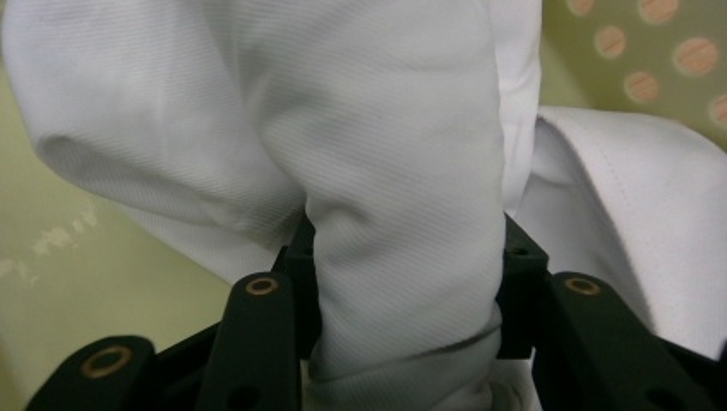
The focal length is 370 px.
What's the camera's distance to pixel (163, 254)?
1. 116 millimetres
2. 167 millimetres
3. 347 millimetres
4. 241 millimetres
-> 1
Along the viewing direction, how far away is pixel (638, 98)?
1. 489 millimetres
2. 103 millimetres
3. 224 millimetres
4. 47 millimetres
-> 2
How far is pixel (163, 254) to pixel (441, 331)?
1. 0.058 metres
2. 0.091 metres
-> 2
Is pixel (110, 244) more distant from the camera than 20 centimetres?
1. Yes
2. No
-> 2
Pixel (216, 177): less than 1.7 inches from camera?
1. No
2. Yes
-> 1
